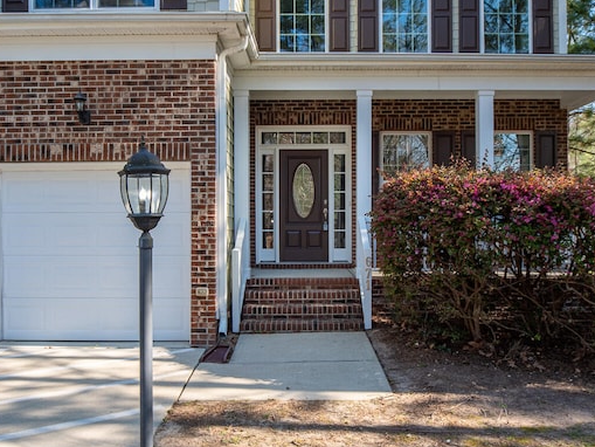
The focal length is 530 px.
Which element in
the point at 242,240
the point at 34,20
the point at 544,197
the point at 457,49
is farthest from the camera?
the point at 457,49

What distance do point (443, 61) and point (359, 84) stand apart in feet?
4.19

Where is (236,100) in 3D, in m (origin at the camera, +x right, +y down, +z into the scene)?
(-0.91, -1.85, 7.94)

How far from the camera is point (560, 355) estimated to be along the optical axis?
556cm

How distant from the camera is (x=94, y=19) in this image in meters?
6.00

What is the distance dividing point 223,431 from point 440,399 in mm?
1865

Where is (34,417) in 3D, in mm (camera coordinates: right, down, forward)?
(-2059, 1514, 4153)

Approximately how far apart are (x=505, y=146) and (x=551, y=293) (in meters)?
4.62

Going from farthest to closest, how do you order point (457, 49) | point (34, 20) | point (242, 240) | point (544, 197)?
point (457, 49)
point (242, 240)
point (34, 20)
point (544, 197)

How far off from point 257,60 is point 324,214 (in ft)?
9.49

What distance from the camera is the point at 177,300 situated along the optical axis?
648 centimetres

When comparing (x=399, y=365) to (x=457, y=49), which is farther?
(x=457, y=49)

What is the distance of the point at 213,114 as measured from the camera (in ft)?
20.5

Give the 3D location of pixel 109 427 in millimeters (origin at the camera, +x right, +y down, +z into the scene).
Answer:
(-1403, 1520, 3951)

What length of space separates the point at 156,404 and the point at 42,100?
3967 millimetres

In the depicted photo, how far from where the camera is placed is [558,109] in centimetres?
928

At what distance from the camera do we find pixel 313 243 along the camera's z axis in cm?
921

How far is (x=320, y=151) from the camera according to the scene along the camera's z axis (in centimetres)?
929

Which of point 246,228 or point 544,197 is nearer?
point 544,197

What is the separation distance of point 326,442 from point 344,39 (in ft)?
23.6

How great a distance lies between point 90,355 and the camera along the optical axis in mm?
5929

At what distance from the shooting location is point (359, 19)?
29.9 ft

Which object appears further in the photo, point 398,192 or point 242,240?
point 242,240
